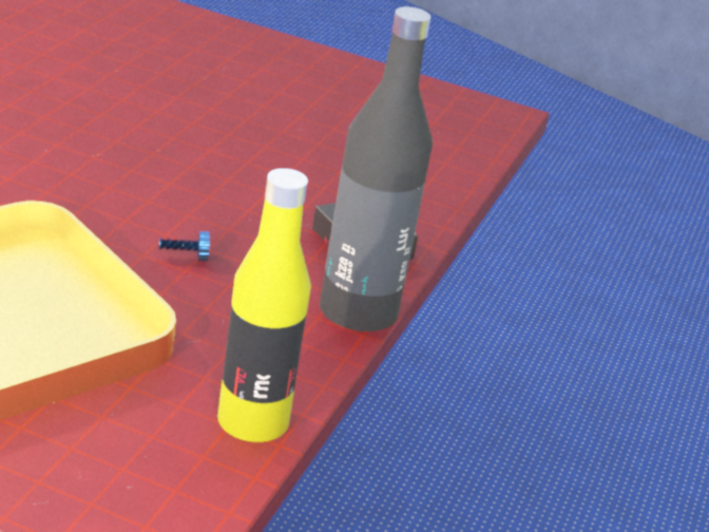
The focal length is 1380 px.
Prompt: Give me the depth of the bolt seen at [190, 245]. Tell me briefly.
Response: Around 134 cm.

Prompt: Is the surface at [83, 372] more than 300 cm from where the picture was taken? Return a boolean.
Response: False

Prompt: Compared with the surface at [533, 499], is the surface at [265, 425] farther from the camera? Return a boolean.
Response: False

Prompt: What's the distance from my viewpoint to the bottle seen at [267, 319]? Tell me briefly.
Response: 106 cm from the camera.

